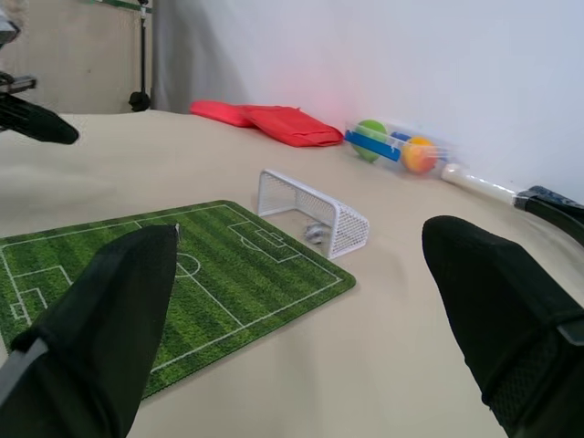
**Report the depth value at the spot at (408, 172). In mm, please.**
~661 mm.

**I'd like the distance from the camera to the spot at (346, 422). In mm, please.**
~177 mm.

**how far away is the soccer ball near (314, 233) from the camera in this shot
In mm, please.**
~373 mm.

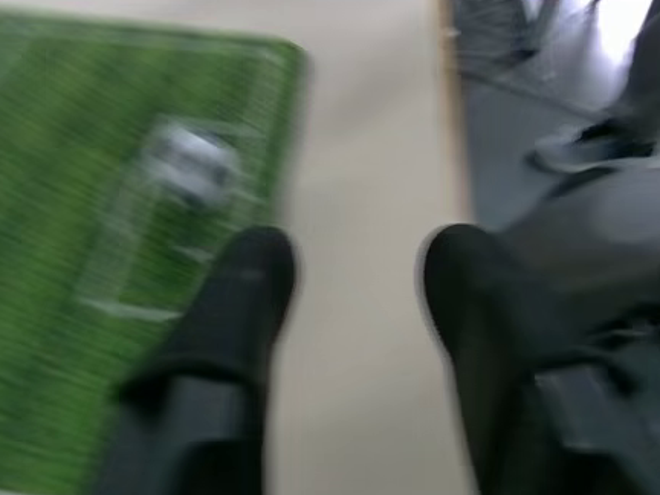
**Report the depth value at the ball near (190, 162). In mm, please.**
~175 mm.

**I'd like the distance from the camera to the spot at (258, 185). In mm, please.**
~173 mm.

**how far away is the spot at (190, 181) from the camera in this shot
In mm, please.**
~170 mm.

